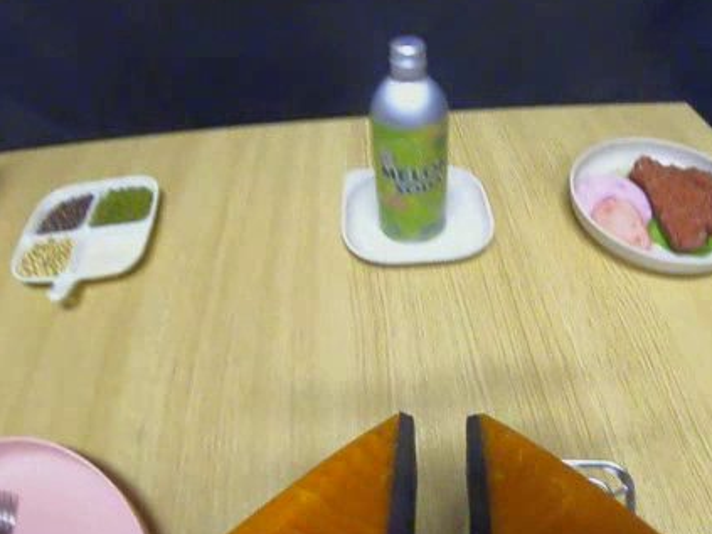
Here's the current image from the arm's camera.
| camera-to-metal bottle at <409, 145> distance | 41cm |
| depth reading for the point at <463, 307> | 44cm |
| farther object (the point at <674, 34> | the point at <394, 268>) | the point at <674, 34> |
